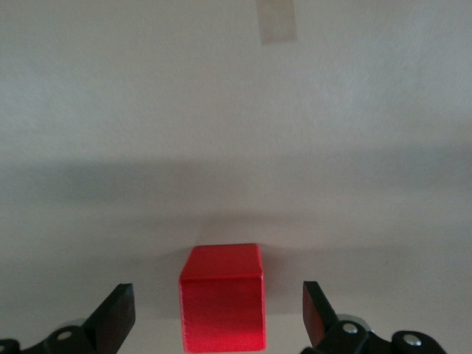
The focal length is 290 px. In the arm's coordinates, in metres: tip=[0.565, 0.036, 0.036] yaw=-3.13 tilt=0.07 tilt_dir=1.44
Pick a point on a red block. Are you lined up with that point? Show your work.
Red block: pixel (222, 296)
Spot straight below the gripper: (220, 288)
Offset right in the picture ~ 0.001 m
Offset up in the picture ~ -0.003 m
Picture right, in the arm's axes = (cos(yaw), sin(yaw)) = (cos(-3.13), sin(-3.13)) = (-1.000, -0.012)
Picture up, in the arm's axes = (-sin(yaw), cos(yaw)) = (0.012, -1.000)
Move = offset right * picture right + offset up * picture up = 0.001 * (-1.000, -0.012) + (-0.003) * (0.012, -1.000) = (-0.001, 0.003) m
Goal = tip + move = (0.565, 0.036) + (-0.001, 0.003) = (0.564, 0.039) m
Distance to move = sqrt((-0.001)**2 + 0.003**2) = 0.003 m
Lined up (within 0.02 m)? 0.003 < 0.02, so yes
